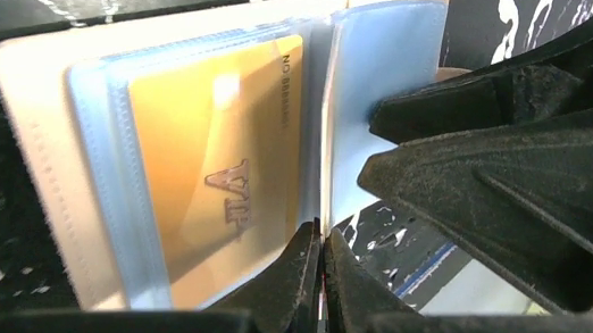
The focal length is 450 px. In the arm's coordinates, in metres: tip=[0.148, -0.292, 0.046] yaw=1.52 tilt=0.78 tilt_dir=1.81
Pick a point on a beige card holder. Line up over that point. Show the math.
Beige card holder: at (28, 66)
Where the gripper would land: (280, 202)
Gap right in the picture ≈ -0.058 m
Gap up in the picture ≈ 0.068 m
Picture right, in the arm's axes = (cos(yaw), sin(yaw)) = (cos(1.52), sin(1.52)) = (0.051, 0.999)
Picture up, in the arm's axes = (-sin(yaw), cos(yaw)) = (-0.999, 0.051)
Move = gap right × picture right + gap up × picture up = -0.058 × (0.051, 0.999) + 0.068 × (-0.999, 0.051) = (-0.071, -0.054) m
Target = tip + move = (0.148, -0.292) + (-0.071, -0.054) = (0.077, -0.346) m
Length of the move = √((-0.071)² + (-0.054)²) = 0.089 m
Lined up to begin with (within 0.02 m)? 0.089 ≥ 0.02, so no
